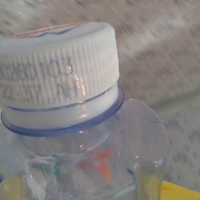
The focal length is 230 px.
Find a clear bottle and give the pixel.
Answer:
(72, 160)

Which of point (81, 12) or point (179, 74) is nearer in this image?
point (81, 12)

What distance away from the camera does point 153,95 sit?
2.605 ft

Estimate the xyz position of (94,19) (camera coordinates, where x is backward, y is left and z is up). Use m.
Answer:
(-0.437, 0.011, 0.153)

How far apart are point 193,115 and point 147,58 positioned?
32.5cm

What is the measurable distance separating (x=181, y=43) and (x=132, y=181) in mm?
522

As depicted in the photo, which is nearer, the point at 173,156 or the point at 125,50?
the point at 125,50

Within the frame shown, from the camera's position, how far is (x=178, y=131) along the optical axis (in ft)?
2.65

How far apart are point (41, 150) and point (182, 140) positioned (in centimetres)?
76.4

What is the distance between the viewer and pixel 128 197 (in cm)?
7.8

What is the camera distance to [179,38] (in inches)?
20.83

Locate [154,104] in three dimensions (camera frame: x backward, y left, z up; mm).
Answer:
(-848, -193, -16)

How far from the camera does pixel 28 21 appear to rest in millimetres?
418

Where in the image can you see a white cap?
(54, 67)

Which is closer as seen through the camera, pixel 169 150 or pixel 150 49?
pixel 150 49

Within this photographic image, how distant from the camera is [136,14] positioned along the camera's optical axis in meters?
0.44

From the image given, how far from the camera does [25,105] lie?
3.42 inches

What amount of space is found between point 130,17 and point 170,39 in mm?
130

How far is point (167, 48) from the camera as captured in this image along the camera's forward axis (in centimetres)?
55.8
